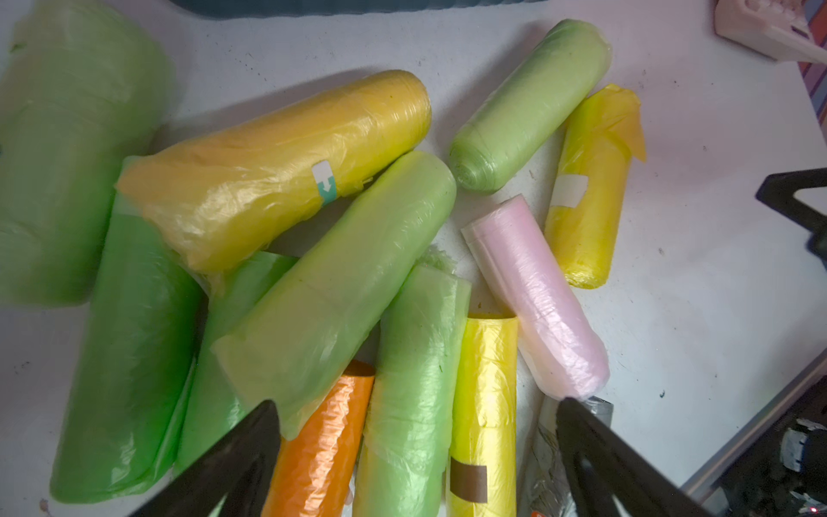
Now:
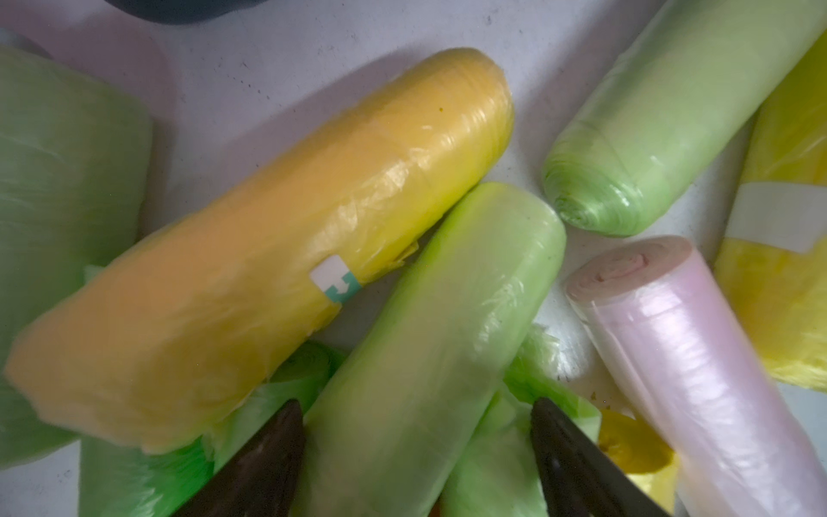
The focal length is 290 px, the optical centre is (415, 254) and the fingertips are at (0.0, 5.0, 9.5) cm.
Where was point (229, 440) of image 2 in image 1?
[229, 292]
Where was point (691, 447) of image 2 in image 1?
[523, 309]
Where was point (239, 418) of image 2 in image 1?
[240, 276]
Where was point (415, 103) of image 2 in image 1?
[376, 90]
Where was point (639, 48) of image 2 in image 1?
[499, 89]
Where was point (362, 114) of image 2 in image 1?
[346, 90]
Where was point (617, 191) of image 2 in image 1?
[486, 162]
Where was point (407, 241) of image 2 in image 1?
[366, 172]
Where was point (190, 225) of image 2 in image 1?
[230, 130]
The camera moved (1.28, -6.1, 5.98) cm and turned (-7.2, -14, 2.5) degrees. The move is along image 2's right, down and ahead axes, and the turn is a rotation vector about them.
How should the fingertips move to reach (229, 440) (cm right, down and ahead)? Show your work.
Match in image 1: (229, 292)
Lens distortion: small
Corrected for the turn = (229, 292) rotated by (7.2, 14, -2.5) degrees = (319, 259)
Disparity in y = 259 − 440 = -181 px
Pixels from centre = 259 − 254 = 5 px
Depth = (focal length × move down − pixels from centre × move ahead) / disparity = (290 × (-6.1) − 5 × 5.98) / (-181) = (-1769 − 29.9) / (-181) = -1798.9 / (-181) = 9.9 cm
Right of the camera ≈ -6.4 cm
Down from the camera ≈ 6.0 cm
From the fingertips = (right, down, depth) − fingertips = (-6.4, 6.0, 9.9) − (0.0, 5.0, 9.5) = (-6.4, 1.0, 0.4) cm
Between the fingers? no
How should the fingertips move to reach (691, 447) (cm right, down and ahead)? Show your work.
Match in image 1: (523, 309)
Lens distortion: small
Corrected for the turn = (523, 309) rotated by (7.2, 14, -2.5) degrees = (613, 270)
Disparity in y = 270 − 447 = -177 px
Pixels from centre = 270 − 254 = 16 px
Depth = (focal length × move down − pixels from centre × move ahead) / disparity = (290 × (-6.1) − 16 × 5.98) / (-177) = (-1769 − 95.68) / (-177) = -1864.68 / (-177) = 10.5 cm
Right of the camera ≈ 10.0 cm
Down from the camera ≈ 6.6 cm
From the fingertips = (right, down, depth) − fingertips = (10.0, 6.6, 10.5) − (0.0, 5.0, 9.5) = (10.0, 1.6, 1.0) cm
Between the fingers? no
